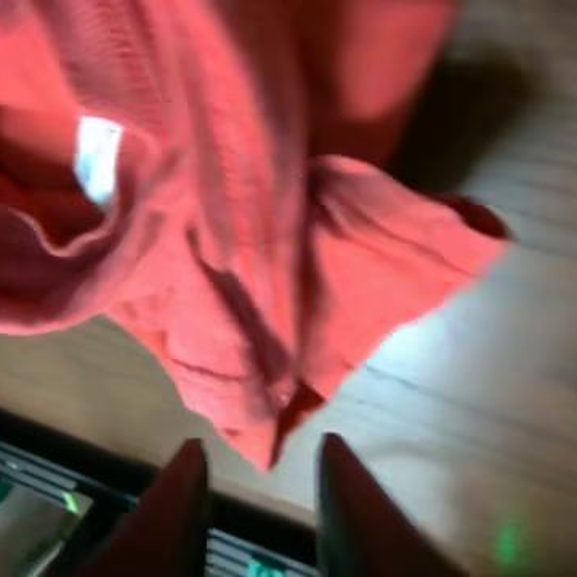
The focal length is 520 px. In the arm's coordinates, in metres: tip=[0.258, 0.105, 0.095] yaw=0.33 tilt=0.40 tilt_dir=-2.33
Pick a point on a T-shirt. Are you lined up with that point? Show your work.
T-shirt: pixel (231, 241)
Where the gripper would land: (345, 278)
Gap right in the image ~ -0.025 m
Gap up in the image ~ 0.018 m
Image right, in the arm's axes = (cos(yaw), sin(yaw)) = (cos(0.33), sin(0.33)) = (0.946, 0.324)
Image up, in the arm's axes = (-sin(yaw), cos(yaw)) = (-0.324, 0.946)
Move = gap right * image right + gap up * image up = -0.025 * (0.946, 0.324) + 0.018 * (-0.324, 0.946) = (-0.029, 0.009) m
Target = tip + move = (0.258, 0.105) + (-0.029, 0.009) = (0.229, 0.114) m
Length of the move = sqrt((-0.029)**2 + 0.009**2) = 0.030 m
Lined up (within 0.02 m)? 0.030 >= 0.02, so no
